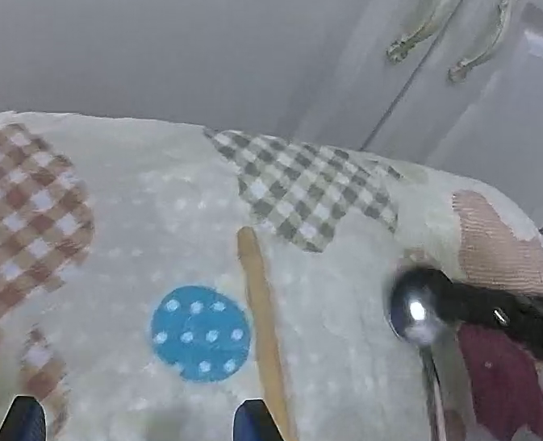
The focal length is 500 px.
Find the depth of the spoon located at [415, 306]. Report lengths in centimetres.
Approximately 23.5 centimetres.
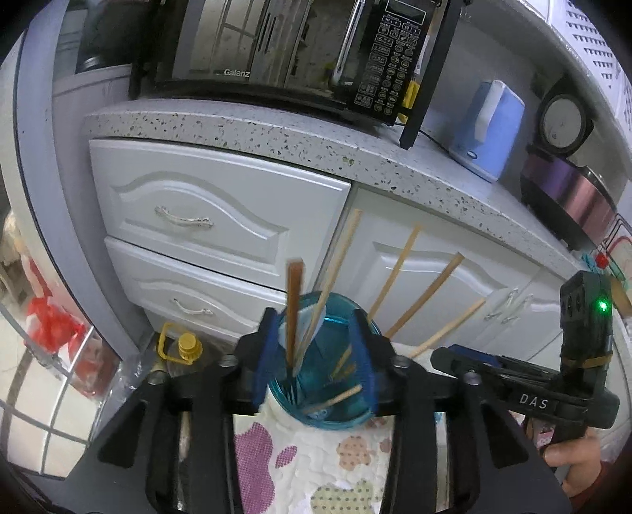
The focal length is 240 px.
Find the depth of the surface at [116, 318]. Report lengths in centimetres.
Approximately 49.7 centimetres.
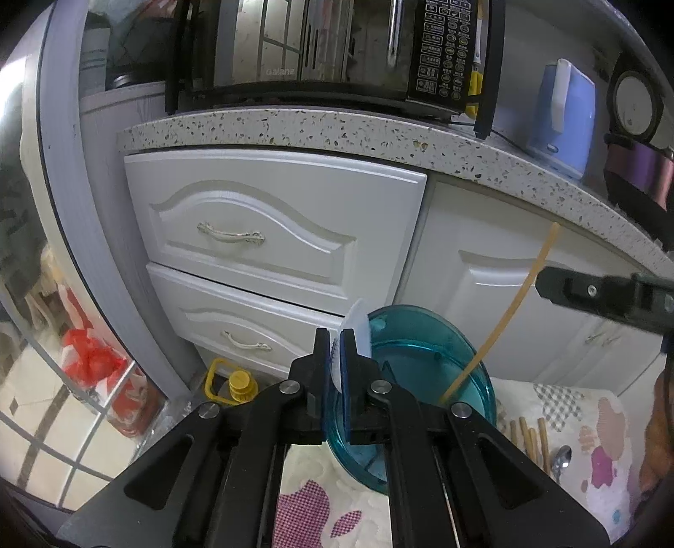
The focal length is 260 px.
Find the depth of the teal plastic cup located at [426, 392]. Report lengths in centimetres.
Approximately 17.8 centimetres.
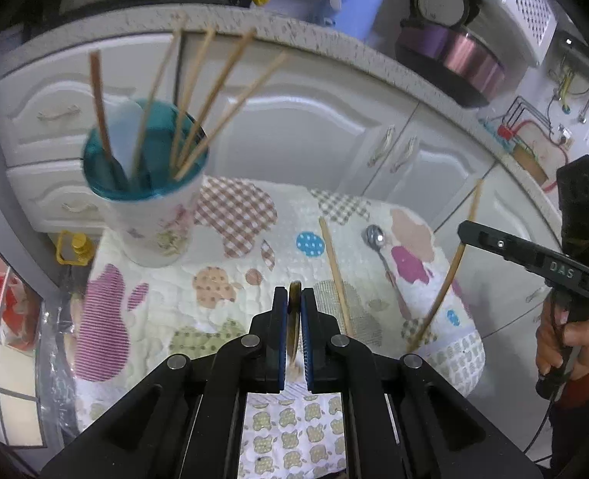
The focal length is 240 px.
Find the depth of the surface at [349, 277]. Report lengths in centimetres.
Approximately 30.9 centimetres.
